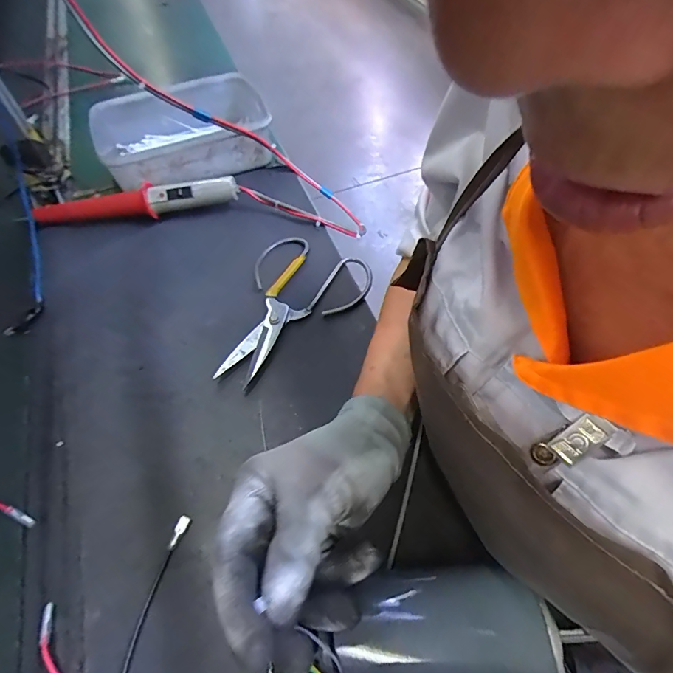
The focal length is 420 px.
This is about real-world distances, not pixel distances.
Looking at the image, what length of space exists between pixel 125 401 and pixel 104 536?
118 millimetres

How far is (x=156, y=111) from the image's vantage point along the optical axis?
64.5 centimetres

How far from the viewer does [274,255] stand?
49.9cm

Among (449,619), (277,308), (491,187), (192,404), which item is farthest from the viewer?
(277,308)

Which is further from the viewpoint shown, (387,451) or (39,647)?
(39,647)

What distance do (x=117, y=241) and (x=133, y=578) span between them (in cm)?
38.1

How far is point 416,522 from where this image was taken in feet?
1.053

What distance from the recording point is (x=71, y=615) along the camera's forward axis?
0.303 meters

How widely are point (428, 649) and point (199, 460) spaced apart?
226 millimetres

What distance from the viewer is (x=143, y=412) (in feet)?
1.290

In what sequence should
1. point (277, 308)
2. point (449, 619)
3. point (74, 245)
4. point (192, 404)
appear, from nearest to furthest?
point (449, 619) < point (192, 404) < point (277, 308) < point (74, 245)

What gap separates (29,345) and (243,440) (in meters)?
0.261

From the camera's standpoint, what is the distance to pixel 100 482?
358 mm

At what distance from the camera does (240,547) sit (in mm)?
210

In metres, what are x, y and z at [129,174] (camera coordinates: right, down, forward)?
(-0.258, -0.202, 0.529)

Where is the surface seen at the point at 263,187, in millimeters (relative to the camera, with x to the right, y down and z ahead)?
(-100, -203, 576)

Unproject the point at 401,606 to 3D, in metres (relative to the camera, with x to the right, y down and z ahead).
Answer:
(0.038, 0.161, 0.252)

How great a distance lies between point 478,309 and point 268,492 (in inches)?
5.77

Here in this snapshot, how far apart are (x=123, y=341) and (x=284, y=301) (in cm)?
17.2

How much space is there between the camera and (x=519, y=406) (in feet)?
0.684

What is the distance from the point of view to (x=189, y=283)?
18.98 inches

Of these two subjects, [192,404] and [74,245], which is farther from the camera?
[74,245]

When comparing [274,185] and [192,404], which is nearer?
[192,404]
